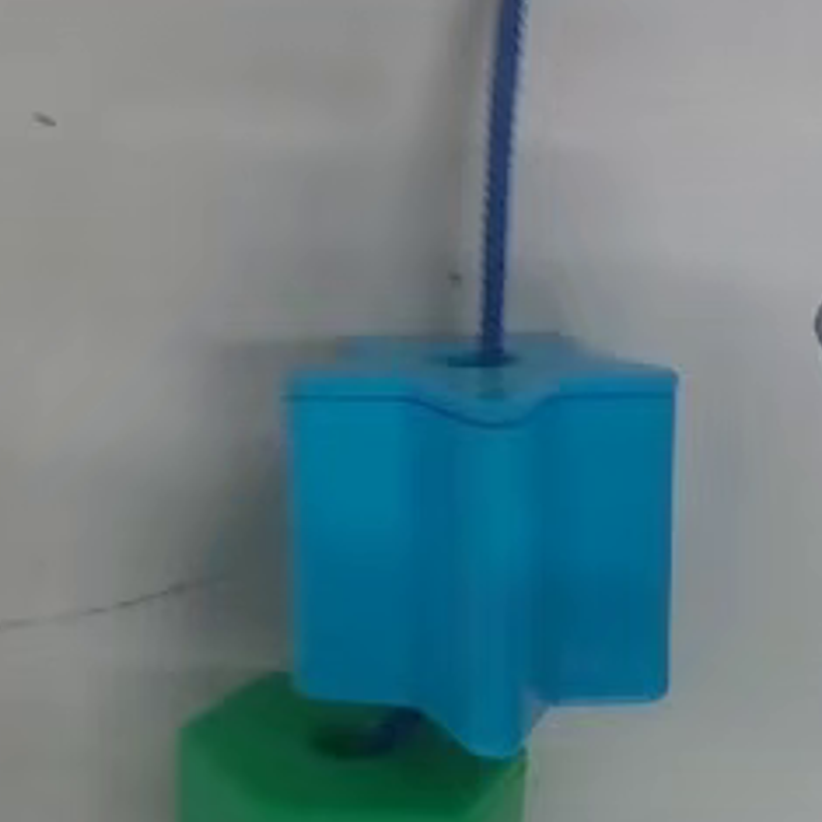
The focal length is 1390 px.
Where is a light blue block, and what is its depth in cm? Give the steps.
Position in the image: (484, 512)
Edges: (480, 369), (480, 753)
Span in pixels = 753 − 369 = 384 px
True span ≈ 3.0 cm
Distance = focal length × true span ÷ span in pixels = 1390 × 3.0 ÷ 384 = 10.9 cm
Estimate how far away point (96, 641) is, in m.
0.137
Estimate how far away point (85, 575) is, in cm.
13.7
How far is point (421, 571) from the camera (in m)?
0.112
